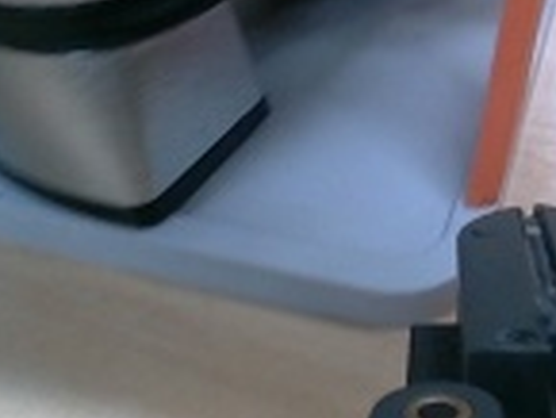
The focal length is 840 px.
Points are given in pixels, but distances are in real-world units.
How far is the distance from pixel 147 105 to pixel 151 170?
0.015 m

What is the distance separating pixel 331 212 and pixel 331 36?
0.232 feet

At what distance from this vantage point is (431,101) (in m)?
0.220

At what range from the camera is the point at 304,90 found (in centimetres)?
22.8

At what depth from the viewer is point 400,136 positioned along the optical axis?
211mm

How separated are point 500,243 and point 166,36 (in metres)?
0.098

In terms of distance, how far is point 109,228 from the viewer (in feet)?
0.642

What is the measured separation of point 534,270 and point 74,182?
124 mm

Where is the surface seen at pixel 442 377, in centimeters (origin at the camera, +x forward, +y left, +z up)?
(8.8, -1.8, -1.8)

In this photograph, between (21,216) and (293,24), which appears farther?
(293,24)

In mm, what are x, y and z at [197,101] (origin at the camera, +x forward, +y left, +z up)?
(192, 17, 24)

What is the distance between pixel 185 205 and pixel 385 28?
8.6 cm

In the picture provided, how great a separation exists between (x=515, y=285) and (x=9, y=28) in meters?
0.114

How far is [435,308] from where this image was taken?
17.8 centimetres

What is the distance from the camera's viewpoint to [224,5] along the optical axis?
19.0 cm

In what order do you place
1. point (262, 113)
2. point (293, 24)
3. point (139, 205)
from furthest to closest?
point (293, 24), point (262, 113), point (139, 205)

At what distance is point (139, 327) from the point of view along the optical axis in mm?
189

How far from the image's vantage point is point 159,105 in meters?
0.184

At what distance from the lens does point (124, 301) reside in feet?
0.638

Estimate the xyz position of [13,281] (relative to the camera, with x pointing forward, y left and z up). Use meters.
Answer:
(0.202, 0.057, -0.016)

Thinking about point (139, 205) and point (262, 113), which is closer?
point (139, 205)

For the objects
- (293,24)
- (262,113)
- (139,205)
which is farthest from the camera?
(293,24)
